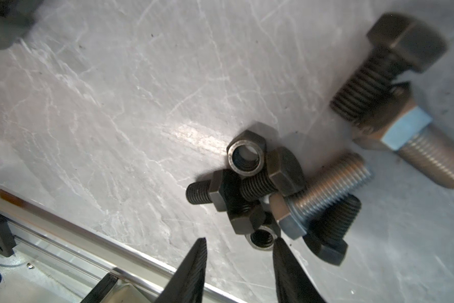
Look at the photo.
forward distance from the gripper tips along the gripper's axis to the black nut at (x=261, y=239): 0.014 m.
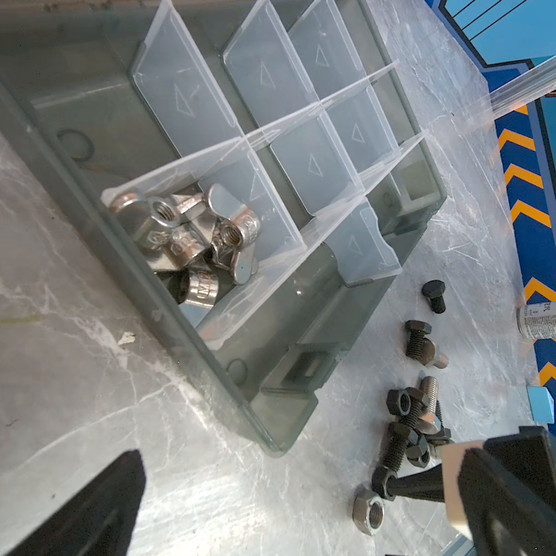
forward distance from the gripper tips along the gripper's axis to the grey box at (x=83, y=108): 0.129 m.
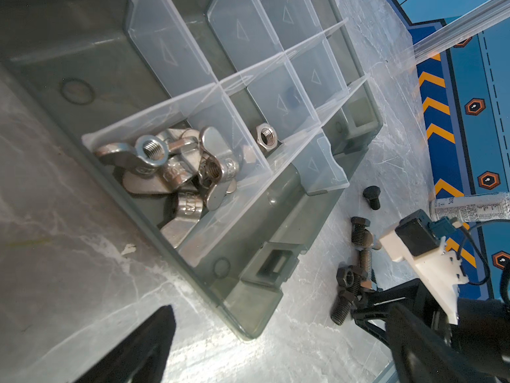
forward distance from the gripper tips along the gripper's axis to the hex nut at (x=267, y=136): 0.152 m.
